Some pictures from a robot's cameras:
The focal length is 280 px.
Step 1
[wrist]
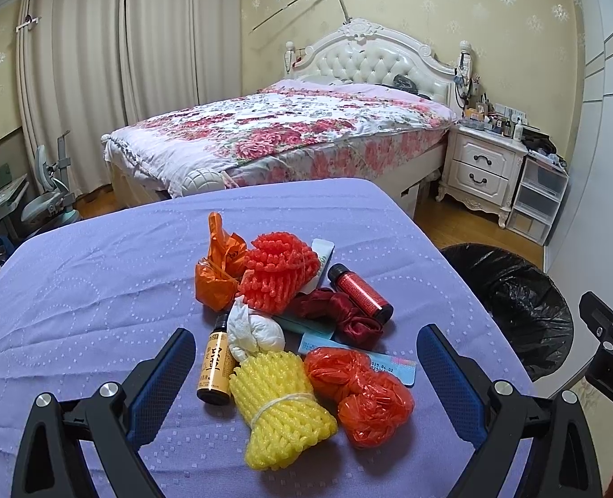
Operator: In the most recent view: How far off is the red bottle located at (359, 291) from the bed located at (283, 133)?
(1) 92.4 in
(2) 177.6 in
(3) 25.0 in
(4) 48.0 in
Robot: 3
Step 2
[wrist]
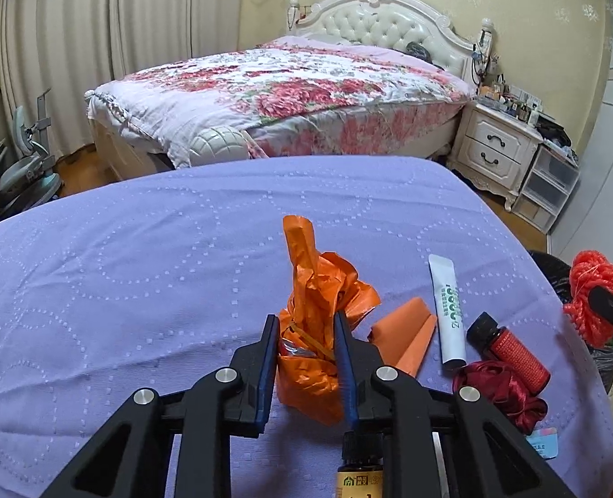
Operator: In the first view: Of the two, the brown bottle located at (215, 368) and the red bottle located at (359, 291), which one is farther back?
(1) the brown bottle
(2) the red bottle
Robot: 2
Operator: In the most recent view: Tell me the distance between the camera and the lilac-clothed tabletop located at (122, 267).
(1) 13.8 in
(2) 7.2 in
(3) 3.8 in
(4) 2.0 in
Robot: 2
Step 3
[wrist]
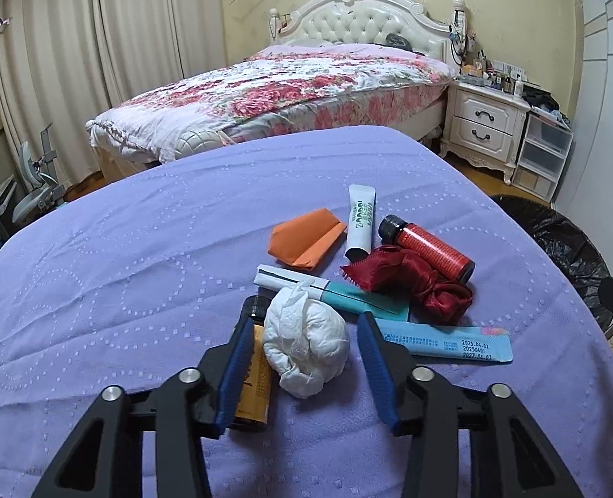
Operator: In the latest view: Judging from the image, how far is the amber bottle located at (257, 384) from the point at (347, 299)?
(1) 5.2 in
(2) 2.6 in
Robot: 2
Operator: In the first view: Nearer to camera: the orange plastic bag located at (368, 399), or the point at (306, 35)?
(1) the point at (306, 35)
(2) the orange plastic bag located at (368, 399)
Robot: 2
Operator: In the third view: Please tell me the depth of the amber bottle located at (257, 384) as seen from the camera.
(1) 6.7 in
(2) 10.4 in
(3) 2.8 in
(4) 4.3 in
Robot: 4
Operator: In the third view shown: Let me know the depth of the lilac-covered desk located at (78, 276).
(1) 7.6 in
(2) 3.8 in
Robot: 1
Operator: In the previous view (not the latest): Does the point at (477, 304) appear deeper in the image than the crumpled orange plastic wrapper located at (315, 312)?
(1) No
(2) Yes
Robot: 2
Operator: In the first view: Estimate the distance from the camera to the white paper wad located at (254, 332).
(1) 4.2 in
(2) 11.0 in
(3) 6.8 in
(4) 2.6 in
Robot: 3
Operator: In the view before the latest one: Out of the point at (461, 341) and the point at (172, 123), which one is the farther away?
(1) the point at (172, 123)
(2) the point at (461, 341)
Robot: 1
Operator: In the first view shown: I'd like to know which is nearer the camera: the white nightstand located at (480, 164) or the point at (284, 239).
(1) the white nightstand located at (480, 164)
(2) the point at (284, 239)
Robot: 2
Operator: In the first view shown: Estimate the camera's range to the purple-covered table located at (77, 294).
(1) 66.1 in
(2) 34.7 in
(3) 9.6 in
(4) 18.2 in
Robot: 3
